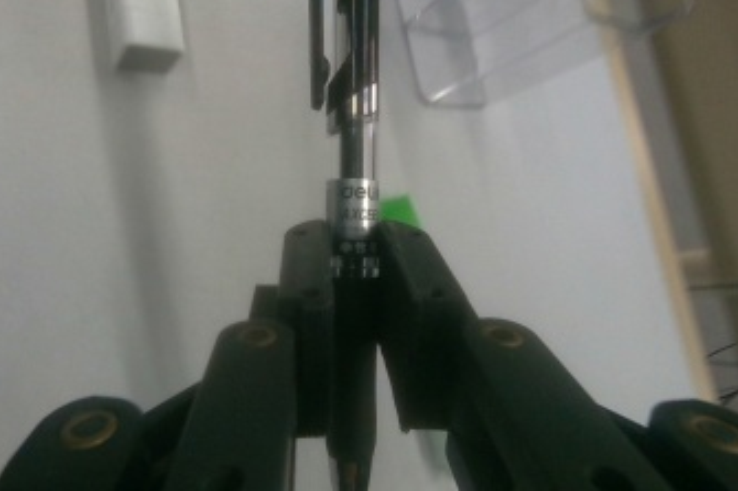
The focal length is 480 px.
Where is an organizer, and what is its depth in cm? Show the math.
Location: (509, 23)
Endpoints: (406, 35), (646, 35)
Size in the image = 646 − 406 = 240 px
Actual size ≈ 10.4 cm
Distance from the camera = focal length × actual size / size in the image = 480 × 10.4 / 240 = 20.8 cm
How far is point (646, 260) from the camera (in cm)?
36.2
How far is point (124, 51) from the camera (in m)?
0.151
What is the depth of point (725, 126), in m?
1.338
